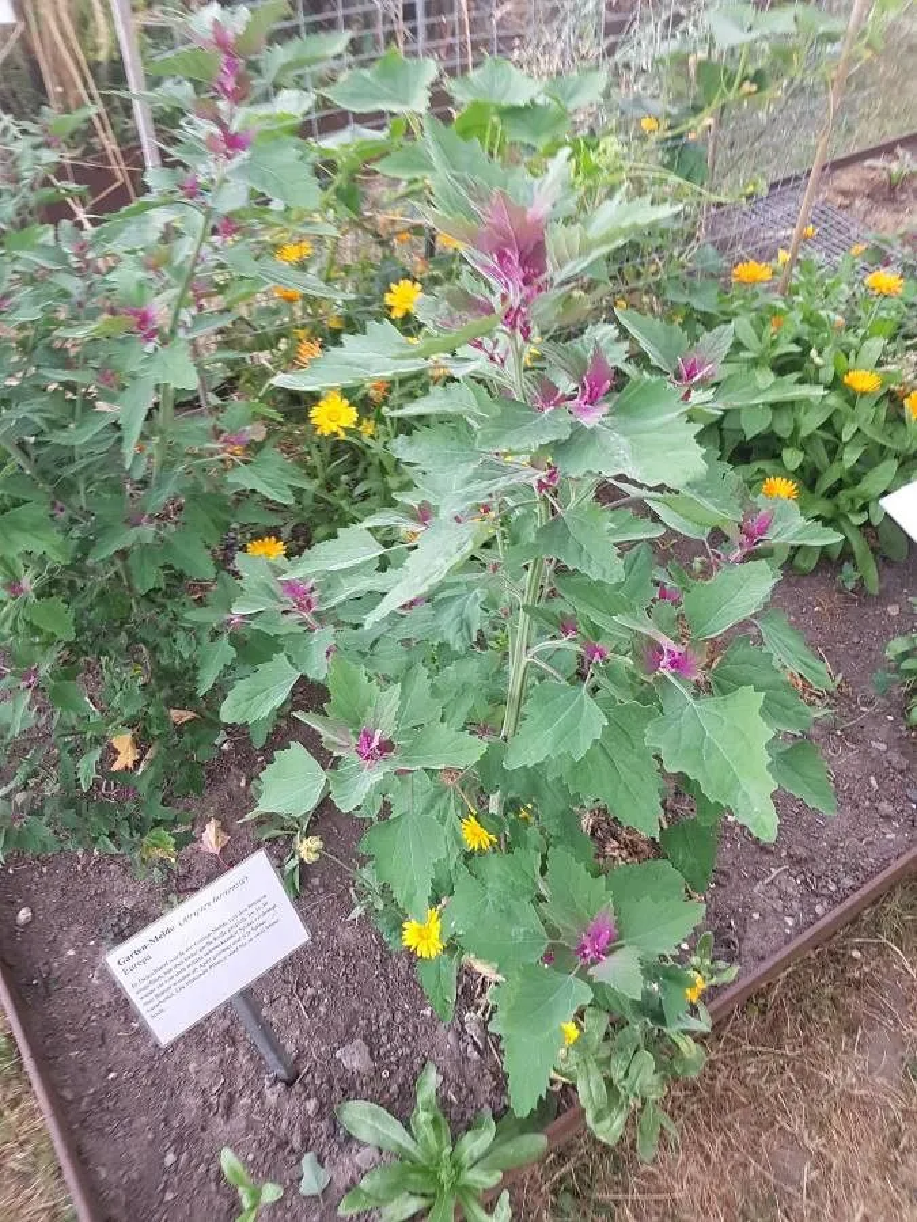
depth at the surface at [514, 364]	32 inches
lens-to-purple flower spike near [594, 389] distance	31 inches
further back: the green leaf near [723, 754] or the surface at [462, 595]	the surface at [462, 595]
distance between the purple flower spike near [594, 389] and the green leaf near [723, 754]	11 inches
